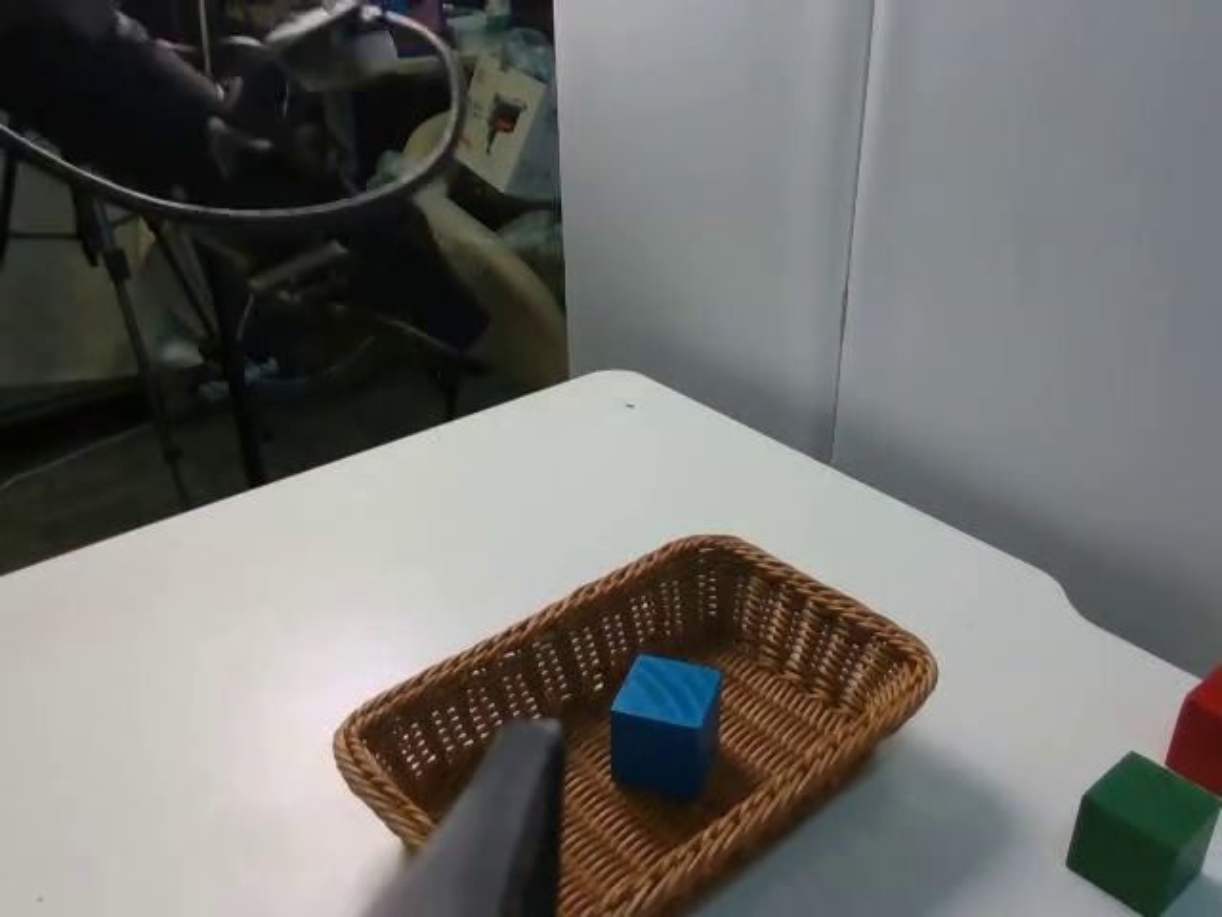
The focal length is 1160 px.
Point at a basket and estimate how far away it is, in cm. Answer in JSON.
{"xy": [881, 660], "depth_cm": 66.5}
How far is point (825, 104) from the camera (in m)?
0.92
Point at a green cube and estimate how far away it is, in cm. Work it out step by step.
Pixel: (1140, 831)
Edge pixels: (1081, 798), (1202, 868)
Size in pixels = sqrt((1202 - 1081)**2 + (868 - 798)**2) = 140 px
Real size ~ 7.2 cm
Depth = focal length * real size / size in pixels = 1160 * 7.2 / 140 = 59.7 cm
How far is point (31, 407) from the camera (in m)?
2.55
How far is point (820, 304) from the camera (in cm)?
99.3
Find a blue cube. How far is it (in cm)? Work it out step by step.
Pixel: (663, 725)
Edge pixels: (650, 792), (678, 661)
Size in pixels = sqrt((678 - 650)**2 + (792 - 661)**2) = 134 px
Real size ~ 7.1 cm
Depth = focal length * real size / size in pixels = 1160 * 7.1 / 134 = 61.5 cm
